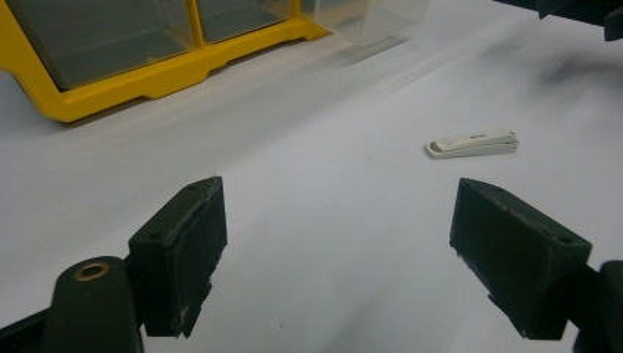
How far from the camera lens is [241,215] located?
0.199 metres

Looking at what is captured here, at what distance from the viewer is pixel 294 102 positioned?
11.36 inches

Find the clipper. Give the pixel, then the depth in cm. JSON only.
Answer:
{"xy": [472, 144], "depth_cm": 24.0}

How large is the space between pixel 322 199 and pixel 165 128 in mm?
143

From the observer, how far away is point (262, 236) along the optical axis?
0.189 meters

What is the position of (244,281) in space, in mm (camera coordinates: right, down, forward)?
(-35, 56, 169)

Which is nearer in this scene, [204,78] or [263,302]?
[263,302]

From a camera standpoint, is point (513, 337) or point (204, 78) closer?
point (513, 337)

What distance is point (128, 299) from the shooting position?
2.17 inches

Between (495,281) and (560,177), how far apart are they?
0.683ft

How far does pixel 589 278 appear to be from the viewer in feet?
0.213

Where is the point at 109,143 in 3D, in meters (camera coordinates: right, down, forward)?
(-0.153, -0.025, 0.241)

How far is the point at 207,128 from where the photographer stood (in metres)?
0.258

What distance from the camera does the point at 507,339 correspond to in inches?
6.07

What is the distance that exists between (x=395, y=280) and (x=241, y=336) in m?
0.085

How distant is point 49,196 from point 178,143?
0.087 m

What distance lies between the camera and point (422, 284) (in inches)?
6.77

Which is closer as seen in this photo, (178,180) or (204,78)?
(178,180)
